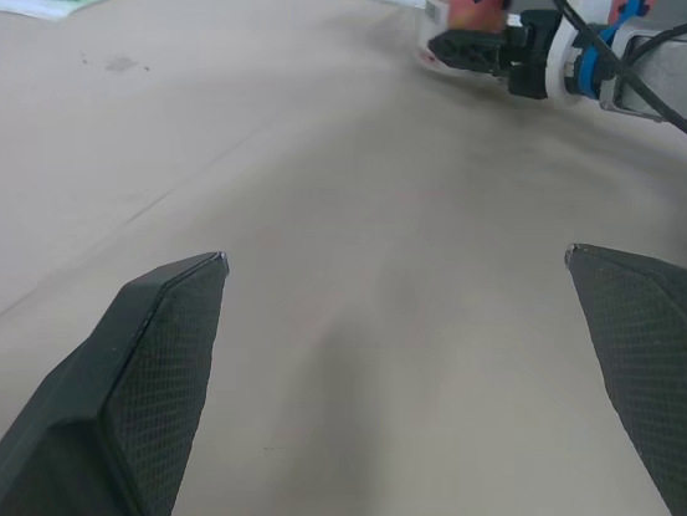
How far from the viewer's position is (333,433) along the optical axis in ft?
0.55

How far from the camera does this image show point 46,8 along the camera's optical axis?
18.40 inches

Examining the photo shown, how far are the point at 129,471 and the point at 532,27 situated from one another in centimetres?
37.2

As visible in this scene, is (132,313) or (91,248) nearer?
(132,313)

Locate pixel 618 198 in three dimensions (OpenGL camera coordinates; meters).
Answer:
(0.179, 0.039, -0.311)

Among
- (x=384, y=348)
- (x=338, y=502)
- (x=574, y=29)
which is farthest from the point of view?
(x=574, y=29)

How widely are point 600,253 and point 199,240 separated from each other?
184mm

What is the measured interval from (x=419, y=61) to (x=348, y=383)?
365 mm

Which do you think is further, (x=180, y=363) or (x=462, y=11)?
(x=462, y=11)

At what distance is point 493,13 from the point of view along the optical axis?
369 millimetres

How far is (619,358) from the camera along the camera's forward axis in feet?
0.27

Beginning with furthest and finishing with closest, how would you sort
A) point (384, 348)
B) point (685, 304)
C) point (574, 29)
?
point (574, 29) → point (384, 348) → point (685, 304)

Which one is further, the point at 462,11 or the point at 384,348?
the point at 462,11

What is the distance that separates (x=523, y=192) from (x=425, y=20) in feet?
0.63

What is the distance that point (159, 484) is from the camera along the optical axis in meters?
0.07

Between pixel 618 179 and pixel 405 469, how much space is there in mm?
270

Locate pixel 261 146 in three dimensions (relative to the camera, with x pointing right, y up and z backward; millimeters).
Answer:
(-51, 70, -305)

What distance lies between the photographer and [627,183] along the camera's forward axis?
0.33 meters

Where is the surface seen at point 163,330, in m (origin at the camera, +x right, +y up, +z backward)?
(-0.026, -0.010, -0.071)

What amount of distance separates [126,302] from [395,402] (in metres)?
0.13

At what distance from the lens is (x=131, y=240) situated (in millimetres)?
227

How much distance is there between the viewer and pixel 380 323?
20.5 cm

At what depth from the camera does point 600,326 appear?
0.290ft
